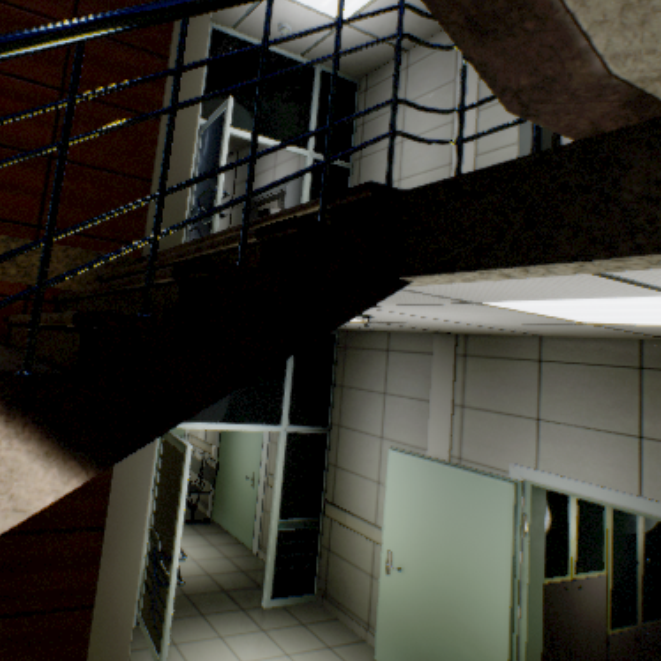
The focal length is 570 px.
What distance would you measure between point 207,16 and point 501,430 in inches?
172

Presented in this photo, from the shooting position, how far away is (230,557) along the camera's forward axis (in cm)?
835

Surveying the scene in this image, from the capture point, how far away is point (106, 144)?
3.85 m

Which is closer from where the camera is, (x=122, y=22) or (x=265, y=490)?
(x=122, y=22)

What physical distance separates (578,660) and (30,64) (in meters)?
6.84

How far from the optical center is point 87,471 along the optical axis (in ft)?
4.39

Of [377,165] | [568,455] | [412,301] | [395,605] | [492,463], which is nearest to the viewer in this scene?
[412,301]

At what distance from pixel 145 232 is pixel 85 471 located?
300cm

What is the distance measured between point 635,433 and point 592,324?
118 centimetres

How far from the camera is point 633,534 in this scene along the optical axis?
6425 mm

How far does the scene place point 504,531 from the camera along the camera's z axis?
519 centimetres

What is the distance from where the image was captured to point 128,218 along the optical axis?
13.0 feet

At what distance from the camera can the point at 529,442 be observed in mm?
5176

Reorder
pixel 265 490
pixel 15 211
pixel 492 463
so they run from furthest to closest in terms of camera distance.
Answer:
1. pixel 265 490
2. pixel 492 463
3. pixel 15 211

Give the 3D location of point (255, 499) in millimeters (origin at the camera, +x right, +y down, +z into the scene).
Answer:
(-1193, 2478, 8817)

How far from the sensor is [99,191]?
3.84 meters

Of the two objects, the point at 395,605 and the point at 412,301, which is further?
the point at 395,605

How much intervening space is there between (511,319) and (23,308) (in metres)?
3.21

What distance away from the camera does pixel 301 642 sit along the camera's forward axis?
630 cm

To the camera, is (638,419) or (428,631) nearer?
(638,419)

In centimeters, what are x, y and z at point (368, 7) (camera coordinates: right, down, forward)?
(41, -360, 599)

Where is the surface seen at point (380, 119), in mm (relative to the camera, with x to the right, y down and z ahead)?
(627, -2777, 7196)

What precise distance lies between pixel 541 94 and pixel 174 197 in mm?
3412
